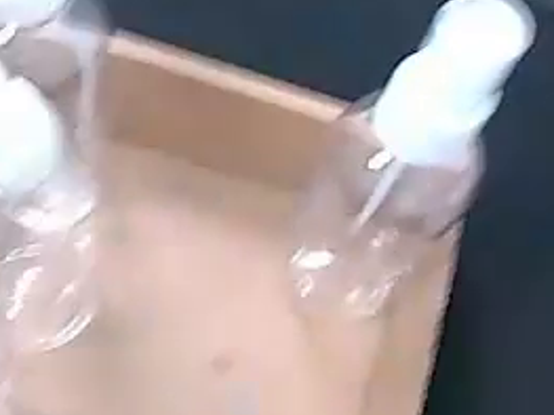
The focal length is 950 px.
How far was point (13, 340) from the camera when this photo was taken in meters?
0.296

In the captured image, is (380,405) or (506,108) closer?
(380,405)

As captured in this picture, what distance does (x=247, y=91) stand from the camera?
0.976ft

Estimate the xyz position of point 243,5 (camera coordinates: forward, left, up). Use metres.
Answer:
(0.352, 0.013, 0.072)

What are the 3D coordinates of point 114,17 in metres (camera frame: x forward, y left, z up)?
(0.345, 0.058, 0.068)

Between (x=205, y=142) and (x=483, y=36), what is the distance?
0.374ft

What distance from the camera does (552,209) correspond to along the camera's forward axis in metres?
0.339

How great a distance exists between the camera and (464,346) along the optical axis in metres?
0.318

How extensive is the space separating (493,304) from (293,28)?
11.8 cm

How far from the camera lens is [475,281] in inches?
12.86

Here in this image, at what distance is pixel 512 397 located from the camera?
315 mm

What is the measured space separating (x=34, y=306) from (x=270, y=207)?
3.42 inches

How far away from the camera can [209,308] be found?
1.022 ft

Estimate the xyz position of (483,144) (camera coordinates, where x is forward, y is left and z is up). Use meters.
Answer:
(0.344, -0.070, 0.021)

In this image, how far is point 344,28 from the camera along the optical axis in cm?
35.3

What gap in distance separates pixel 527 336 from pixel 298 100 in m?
0.108

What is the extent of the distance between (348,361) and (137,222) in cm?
8.3

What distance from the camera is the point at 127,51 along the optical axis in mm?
295

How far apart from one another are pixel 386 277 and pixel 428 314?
1.64 inches
